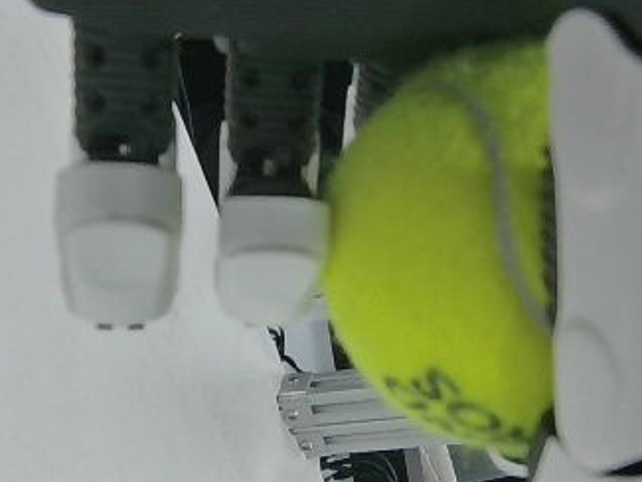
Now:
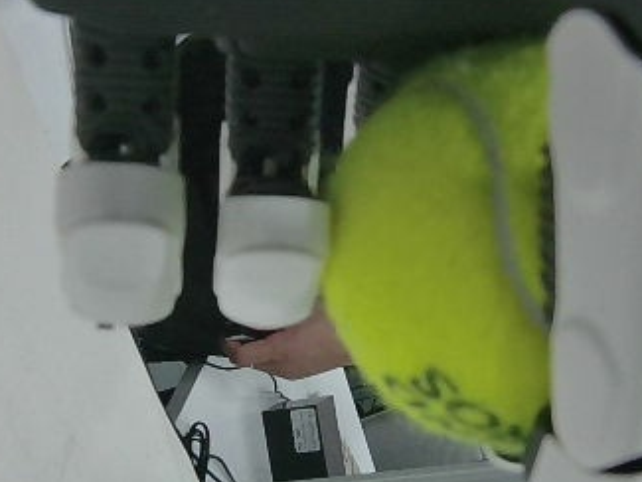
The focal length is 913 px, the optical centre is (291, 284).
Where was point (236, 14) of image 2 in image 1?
on the gripper
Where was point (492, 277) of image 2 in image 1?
moved
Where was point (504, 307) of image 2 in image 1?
moved
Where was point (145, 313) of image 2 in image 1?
moved
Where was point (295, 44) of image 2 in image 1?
on the gripper
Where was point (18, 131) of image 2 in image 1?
out of view
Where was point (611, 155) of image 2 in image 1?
on the gripper
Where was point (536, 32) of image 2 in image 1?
on the gripper
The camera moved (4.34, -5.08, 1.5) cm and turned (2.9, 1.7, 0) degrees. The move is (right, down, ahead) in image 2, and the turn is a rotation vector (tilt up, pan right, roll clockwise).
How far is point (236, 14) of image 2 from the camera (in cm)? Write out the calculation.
Same point in image 1: it moves with the camera, so can't triangulate
Depth: about 9.5 cm
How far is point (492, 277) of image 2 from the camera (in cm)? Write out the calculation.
Same point in image 1: it moved, so can't triangulate
Depth: about 10.6 cm
